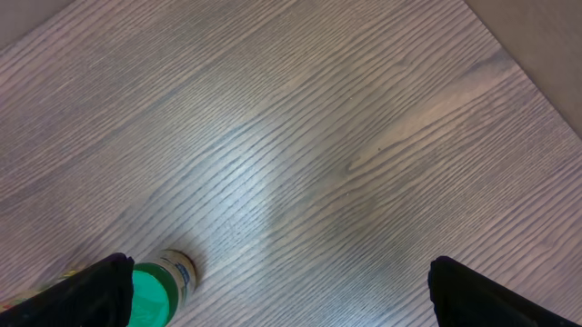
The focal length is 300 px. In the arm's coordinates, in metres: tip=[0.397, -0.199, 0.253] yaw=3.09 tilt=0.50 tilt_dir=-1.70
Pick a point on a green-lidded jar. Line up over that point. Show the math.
Green-lidded jar: pixel (165, 275)
Spot straight below the gripper: (280, 207)
Offset right in the image ~ -0.109 m
Offset up in the image ~ -0.059 m
Image right, in the arm's axes = (cos(yaw), sin(yaw)) = (cos(3.09), sin(3.09)) = (-0.999, 0.052)
Image up, in the arm's axes = (-sin(yaw), cos(yaw)) = (-0.052, -0.999)
Move = offset right * image right + offset up * image up = -0.109 * (-0.999, 0.052) + (-0.059) * (-0.052, -0.999) = (0.112, 0.053) m
Goal = tip + move = (0.397, -0.199) + (0.112, 0.053) = (0.509, -0.146) m
Distance to move = sqrt(0.112**2 + 0.053**2) = 0.124 m
Lined up before the move (within 0.02 m)? 0.124 >= 0.02, so no
